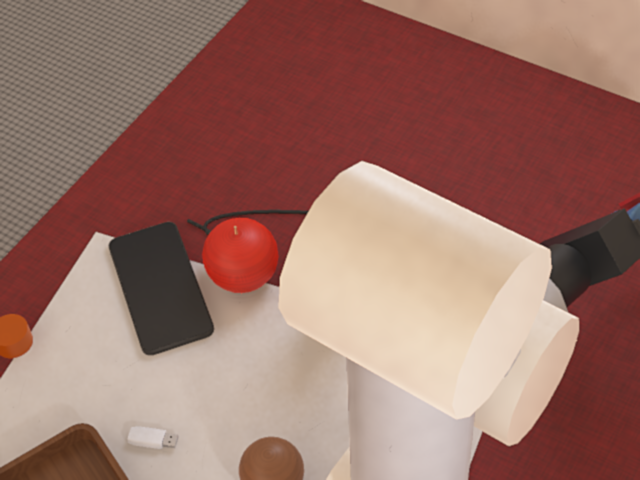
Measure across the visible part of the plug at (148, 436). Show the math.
Physical size ≈ 4.4 cm
Edge pixels: (129, 434), (176, 441)
Size in the image = √((176 − 129)² + (441 − 434)²) = 48 px
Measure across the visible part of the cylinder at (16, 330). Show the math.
Physical size ≈ 4.1 cm
Edge pixels: (16, 314), (16, 357)
Size in the image = 357 − 314 = 43 px
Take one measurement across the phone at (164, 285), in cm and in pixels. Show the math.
Physical size ≈ 7.1 cm
Edge pixels: (125, 299), (195, 276)
Size in the image = √((195 − 125)² + (299 − 276)²) = 74 px
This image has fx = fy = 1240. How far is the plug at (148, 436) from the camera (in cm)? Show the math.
Depth = focal length × physical size / size in the image = 1240 × 4.4 / 48 = 113.7 cm
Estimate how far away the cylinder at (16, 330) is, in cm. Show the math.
Depth = focal length × physical size / size in the image = 1240 × 4.1 / 43 = 118.2 cm
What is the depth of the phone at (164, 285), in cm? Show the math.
Depth = focal length × physical size / size in the image = 1240 × 7.1 / 74 = 119.0 cm
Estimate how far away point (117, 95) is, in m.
2.35
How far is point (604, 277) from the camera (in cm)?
104.2
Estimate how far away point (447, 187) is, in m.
1.29
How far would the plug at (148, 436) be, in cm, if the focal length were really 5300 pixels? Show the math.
Depth = focal length × physical size / size in the image = 5300 × 4.4 / 48 = 485.8 cm
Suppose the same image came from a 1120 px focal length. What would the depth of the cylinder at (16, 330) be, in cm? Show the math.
Depth = focal length × physical size / size in the image = 1120 × 4.1 / 43 = 106.8 cm
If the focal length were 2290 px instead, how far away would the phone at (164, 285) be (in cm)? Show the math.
Depth = focal length × physical size / size in the image = 2290 × 7.1 / 74 = 219.7 cm
